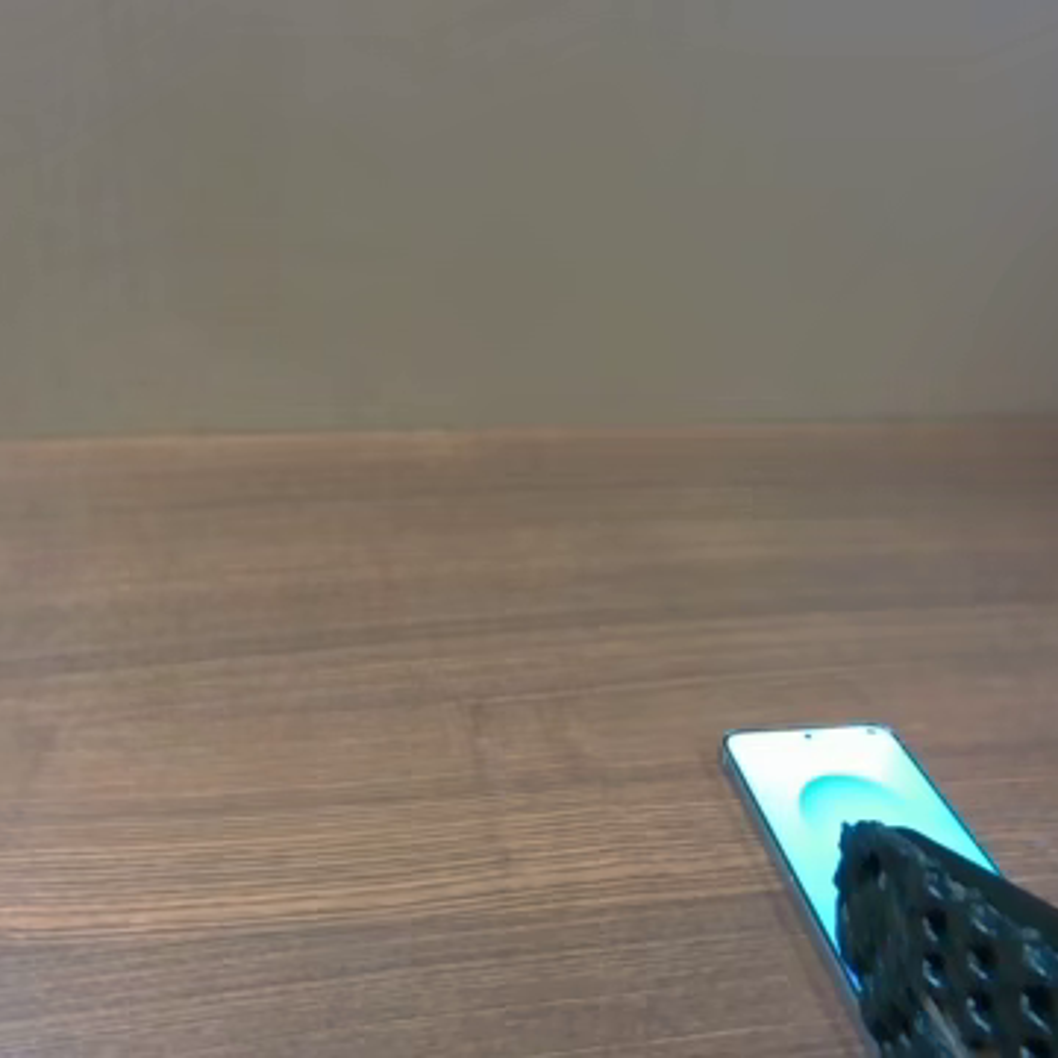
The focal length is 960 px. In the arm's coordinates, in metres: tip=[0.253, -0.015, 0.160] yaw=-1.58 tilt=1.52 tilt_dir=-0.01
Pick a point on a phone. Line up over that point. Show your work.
Phone: pixel (827, 777)
Going straight down, the gripper lands: below the image
Gap right in the image ≈ 0.154 m
Gap up in the image ≈ 0.192 m
Image right, in the arm's axes = (cos(yaw), sin(yaw)) = (cos(-1.58), sin(-1.58)) = (-0.009, -1.000)
Image up, in the arm's axes = (-sin(yaw), cos(yaw)) = (1.000, -0.009)
Move = gap right * image right + gap up * image up = 0.154 * (-0.009, -1.000) + 0.192 * (1.000, -0.009) = (0.191, -0.156) m
New position = tip + move = (0.253, -0.015) + (0.191, -0.156) = (0.444, -0.171) m
Length of the move = sqrt(0.191^2 + (-0.156)^2) = 0.247 m
Lined up before the move (within 0.02 m)? 0.247 >= 0.02, so no
